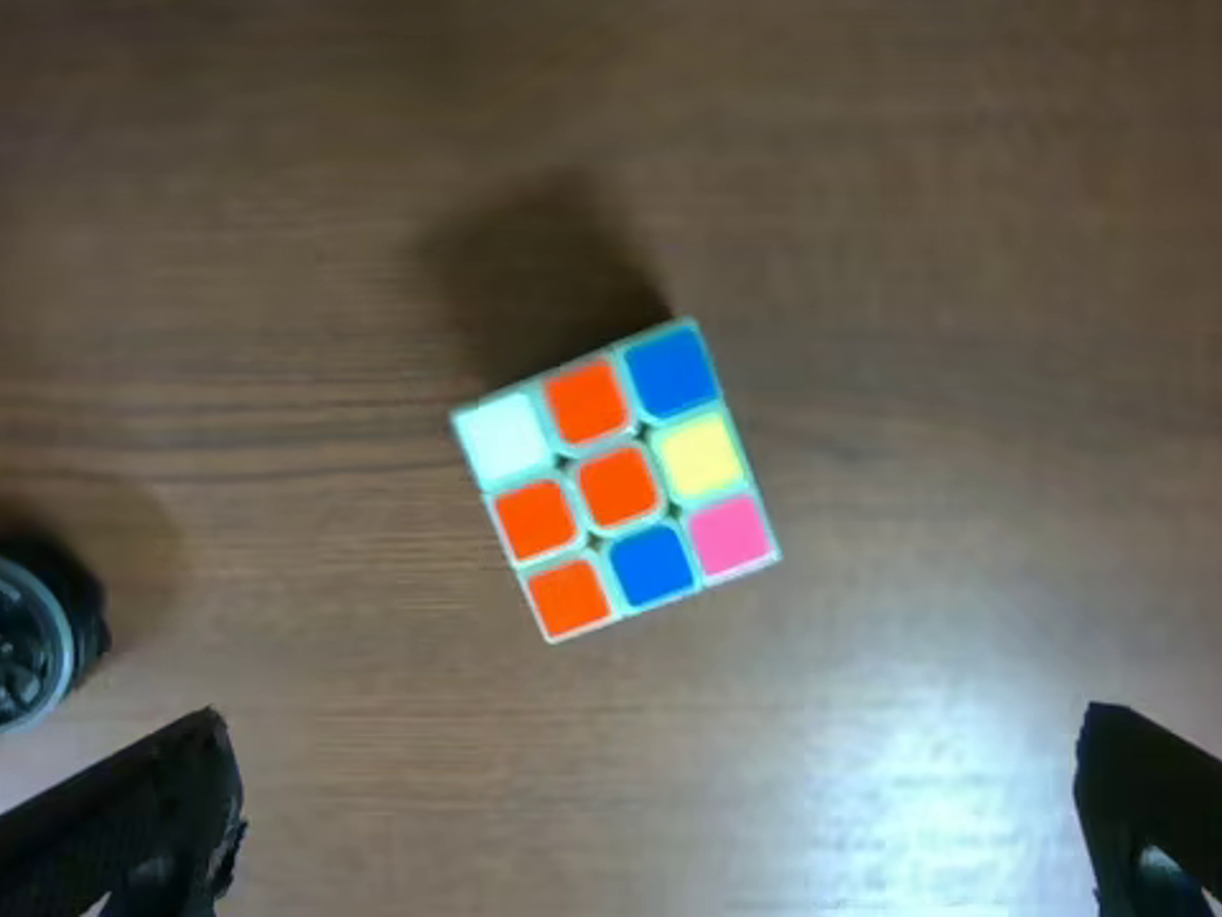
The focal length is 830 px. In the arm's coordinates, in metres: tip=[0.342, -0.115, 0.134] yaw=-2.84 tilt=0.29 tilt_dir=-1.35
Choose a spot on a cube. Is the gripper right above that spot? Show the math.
Cube: at (604, 449)
Spot straight below the gripper: (625, 560)
Offset right in the picture: about -0.005 m
Offset up in the picture: about 0.025 m
Picture right, in the arm's axes = (cos(yaw), sin(yaw)) = (cos(-2.84), sin(-2.84)) = (-0.955, -0.297)
Picture up, in the arm's axes = (-sin(yaw), cos(yaw)) = (0.297, -0.955)
Move = offset right * picture right + offset up * picture up = -0.005 * (-0.955, -0.297) + 0.025 * (0.297, -0.955) = (0.012, -0.022) m
New position = tip + move = (0.342, -0.115) + (0.012, -0.022) = (0.354, -0.137) m
Length of the move = sqrt(0.012^2 + (-0.022)^2) = 0.025 m
Lined up (within 0.02 m)? 0.025 >= 0.02, so no
